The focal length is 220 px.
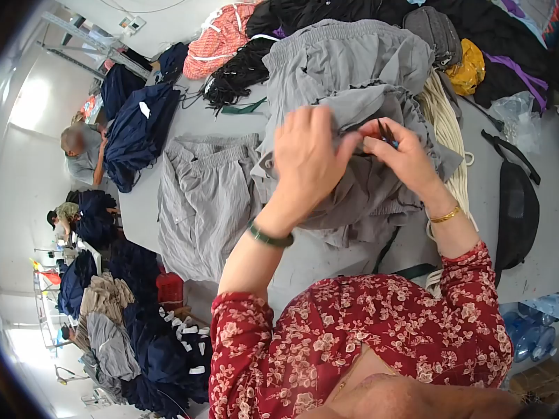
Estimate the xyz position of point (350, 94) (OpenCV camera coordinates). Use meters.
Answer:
(0.097, -0.163, 0.261)

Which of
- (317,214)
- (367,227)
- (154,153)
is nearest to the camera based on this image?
(317,214)

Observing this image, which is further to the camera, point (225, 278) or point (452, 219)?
point (225, 278)

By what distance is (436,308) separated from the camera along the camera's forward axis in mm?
200

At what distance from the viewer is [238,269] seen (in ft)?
0.97

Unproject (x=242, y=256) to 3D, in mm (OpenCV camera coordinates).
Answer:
(-52, 66, 294)

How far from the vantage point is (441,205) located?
0.24m

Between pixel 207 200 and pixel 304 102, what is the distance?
1.398 feet

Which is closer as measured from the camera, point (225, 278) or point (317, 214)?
point (225, 278)

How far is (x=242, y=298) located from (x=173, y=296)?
1632mm

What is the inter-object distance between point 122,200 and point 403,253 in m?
1.30

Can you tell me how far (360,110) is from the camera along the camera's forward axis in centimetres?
24.8

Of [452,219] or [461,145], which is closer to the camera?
[452,219]

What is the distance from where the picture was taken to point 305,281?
1.747 ft

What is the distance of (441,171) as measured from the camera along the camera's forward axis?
38.5 cm

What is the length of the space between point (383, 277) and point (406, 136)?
0.24 m

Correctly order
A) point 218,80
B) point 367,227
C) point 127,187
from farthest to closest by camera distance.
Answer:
point 127,187, point 218,80, point 367,227

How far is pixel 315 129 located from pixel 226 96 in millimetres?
632

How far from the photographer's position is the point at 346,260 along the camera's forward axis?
496mm

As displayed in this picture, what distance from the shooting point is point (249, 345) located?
226 millimetres

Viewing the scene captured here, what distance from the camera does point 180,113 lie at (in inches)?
33.58

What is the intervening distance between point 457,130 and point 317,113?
1.425 feet

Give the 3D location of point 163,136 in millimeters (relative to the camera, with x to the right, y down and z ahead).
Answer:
(-535, -321, 830)
